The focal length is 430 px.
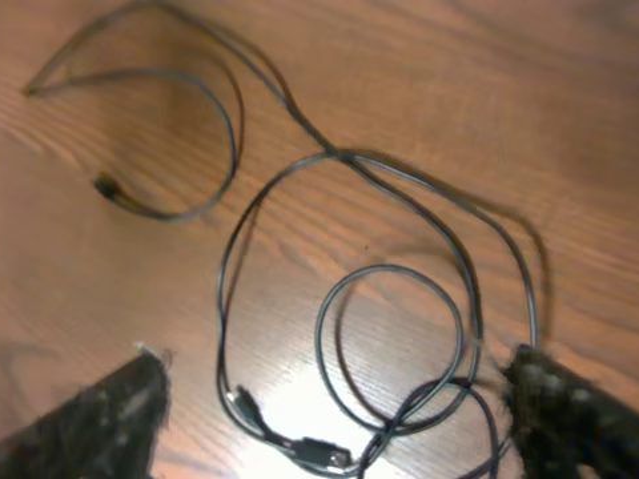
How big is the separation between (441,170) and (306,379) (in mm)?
192

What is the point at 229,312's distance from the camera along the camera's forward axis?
371 millimetres

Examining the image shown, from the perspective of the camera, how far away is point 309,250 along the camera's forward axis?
350mm

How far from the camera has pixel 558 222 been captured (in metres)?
0.290

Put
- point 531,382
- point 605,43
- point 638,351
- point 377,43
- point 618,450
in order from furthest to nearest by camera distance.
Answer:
point 377,43 > point 605,43 > point 638,351 > point 531,382 > point 618,450

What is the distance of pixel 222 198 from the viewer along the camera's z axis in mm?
383

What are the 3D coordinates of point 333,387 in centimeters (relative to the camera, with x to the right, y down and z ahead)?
(1.1, 11.4, 33.3)

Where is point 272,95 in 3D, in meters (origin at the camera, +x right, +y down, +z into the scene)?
(-0.041, -0.126, 0.376)

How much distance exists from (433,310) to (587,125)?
0.540ft

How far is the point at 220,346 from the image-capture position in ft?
1.215

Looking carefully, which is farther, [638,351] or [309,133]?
[309,133]

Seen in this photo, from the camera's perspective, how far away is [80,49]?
0.463 meters

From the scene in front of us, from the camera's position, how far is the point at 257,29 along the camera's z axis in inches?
15.26

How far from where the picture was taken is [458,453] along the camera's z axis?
0.298 m

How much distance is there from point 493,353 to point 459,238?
0.083 meters

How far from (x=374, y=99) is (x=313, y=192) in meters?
0.089

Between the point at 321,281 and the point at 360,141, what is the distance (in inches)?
4.55

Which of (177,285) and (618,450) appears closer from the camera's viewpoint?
(618,450)

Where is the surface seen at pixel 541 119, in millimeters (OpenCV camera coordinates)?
(156, -85, 300)

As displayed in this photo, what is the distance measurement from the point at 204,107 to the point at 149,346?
0.743ft

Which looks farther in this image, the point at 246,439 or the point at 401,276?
the point at 246,439

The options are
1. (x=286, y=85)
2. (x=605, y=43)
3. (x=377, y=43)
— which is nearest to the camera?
(x=605, y=43)

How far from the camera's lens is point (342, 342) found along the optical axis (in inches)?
13.17
